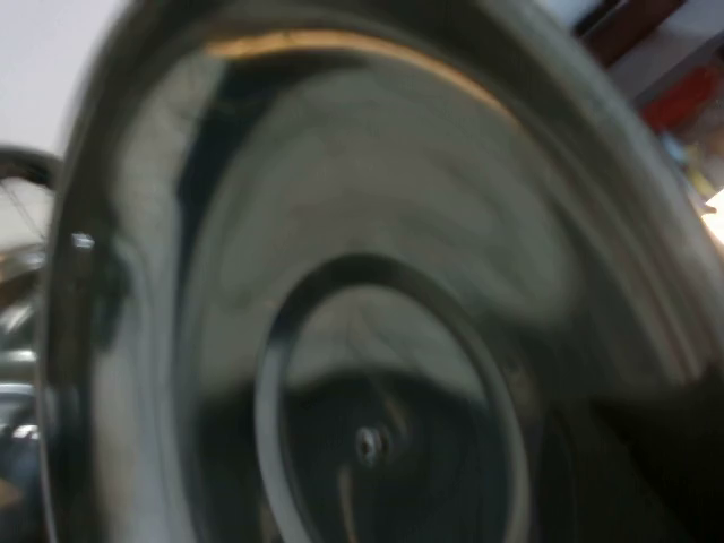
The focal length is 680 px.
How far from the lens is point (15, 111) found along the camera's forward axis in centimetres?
58.1

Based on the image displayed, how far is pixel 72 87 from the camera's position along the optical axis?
610mm

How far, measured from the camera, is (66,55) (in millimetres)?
564

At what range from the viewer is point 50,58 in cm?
55.1

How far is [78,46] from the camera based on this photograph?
0.56m

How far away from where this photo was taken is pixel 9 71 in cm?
53.1
